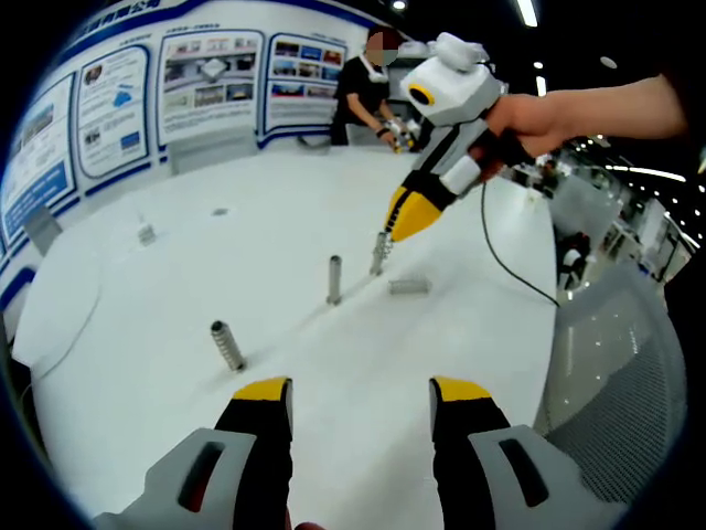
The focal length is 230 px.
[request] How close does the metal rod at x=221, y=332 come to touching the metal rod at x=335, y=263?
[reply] 4.3 in
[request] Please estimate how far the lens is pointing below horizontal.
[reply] 36°
